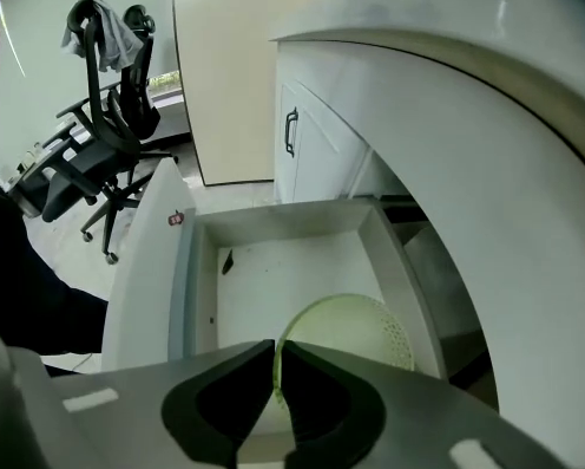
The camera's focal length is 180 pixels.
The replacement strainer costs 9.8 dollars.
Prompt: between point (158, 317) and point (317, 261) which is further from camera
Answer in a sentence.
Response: Seen from the camera, of point (158, 317) and point (317, 261) the further one is point (317, 261).

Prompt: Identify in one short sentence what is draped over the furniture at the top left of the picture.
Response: It is a grey cloth or garment.

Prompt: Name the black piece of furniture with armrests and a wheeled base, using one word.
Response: Chair

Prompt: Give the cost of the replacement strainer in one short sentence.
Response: The replacement strainer costs 9.8 dollars.

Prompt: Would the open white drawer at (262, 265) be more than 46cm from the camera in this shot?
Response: No.

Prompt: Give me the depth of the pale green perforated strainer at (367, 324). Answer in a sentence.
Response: The distance from the camera to the pale green perforated strainer at (367, 324) is 12.1cm.

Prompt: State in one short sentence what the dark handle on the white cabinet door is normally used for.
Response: It is used for pulling the cabinet door open.

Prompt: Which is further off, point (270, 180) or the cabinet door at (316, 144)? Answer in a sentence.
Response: Comparing how far point (270, 180) and the cabinet door at (316, 144) are from the camera, the farther is point (270, 180).

